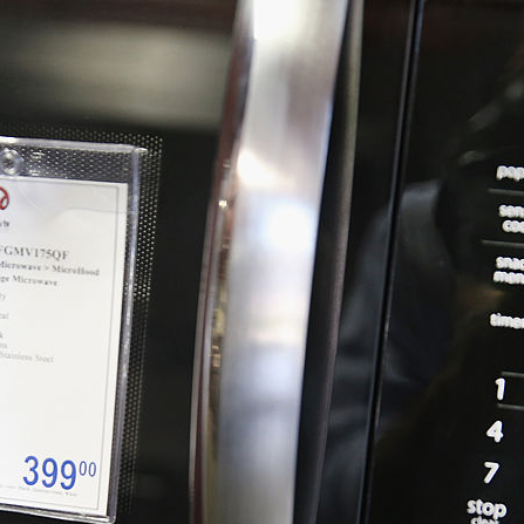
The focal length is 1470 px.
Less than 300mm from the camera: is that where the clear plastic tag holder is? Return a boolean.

false

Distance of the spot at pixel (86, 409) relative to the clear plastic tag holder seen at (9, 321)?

Around 48mm, point to point.

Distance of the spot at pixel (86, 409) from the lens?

Roughly 598mm from the viewpoint.

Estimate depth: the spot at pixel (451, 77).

Estimated at 561mm.

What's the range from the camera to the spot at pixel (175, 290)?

Somewhere near 589mm.

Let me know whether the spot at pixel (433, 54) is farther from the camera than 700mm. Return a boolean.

false

